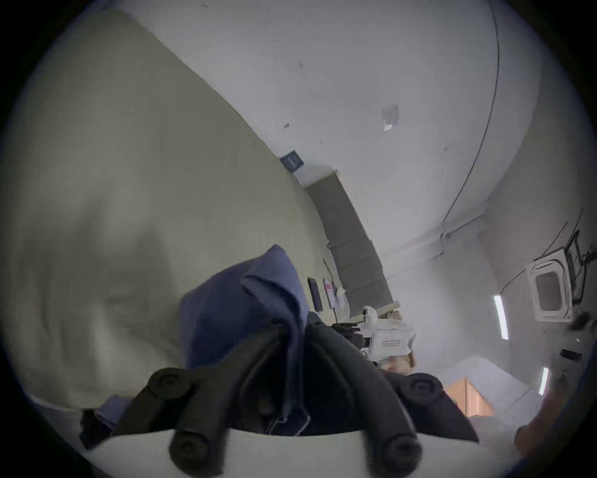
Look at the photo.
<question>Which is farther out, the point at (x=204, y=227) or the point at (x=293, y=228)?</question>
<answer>the point at (x=293, y=228)</answer>
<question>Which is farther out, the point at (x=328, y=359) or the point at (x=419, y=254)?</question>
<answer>the point at (x=419, y=254)</answer>
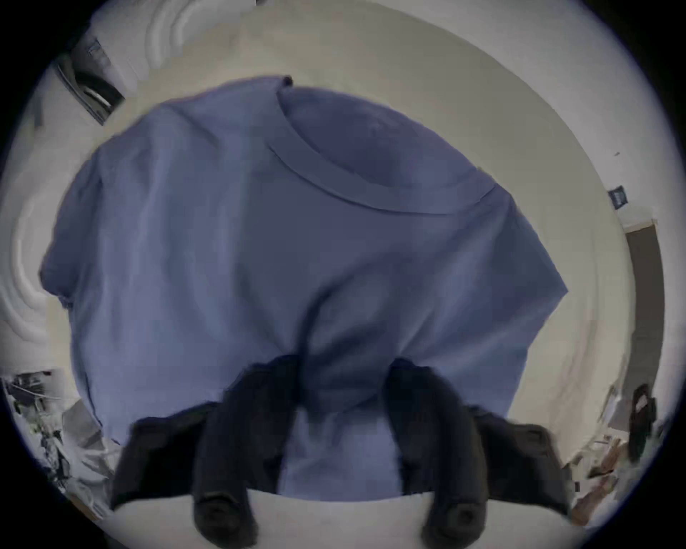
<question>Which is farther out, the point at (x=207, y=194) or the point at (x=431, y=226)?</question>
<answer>the point at (x=431, y=226)</answer>
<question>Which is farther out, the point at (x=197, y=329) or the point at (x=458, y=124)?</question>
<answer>the point at (x=458, y=124)</answer>
